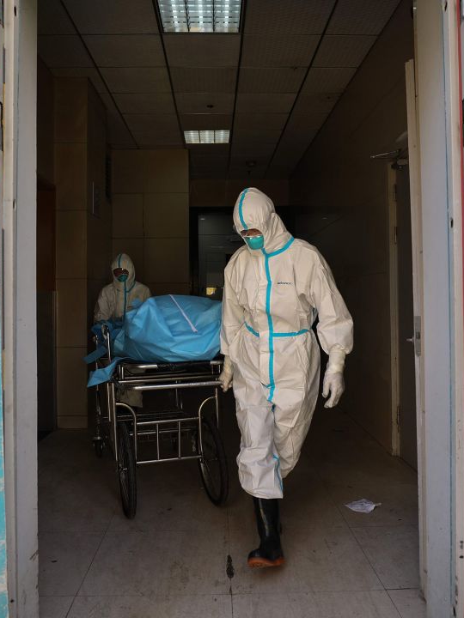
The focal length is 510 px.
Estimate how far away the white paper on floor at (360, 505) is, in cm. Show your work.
Edge pixels: (345, 505), (380, 505)
Physical size ≈ 18.8 cm
Size in the image = 380 − 345 = 35 px
Depth = focal length × physical size ÷ size in the image = 510 × 18.8 ÷ 35 = 273.9 cm
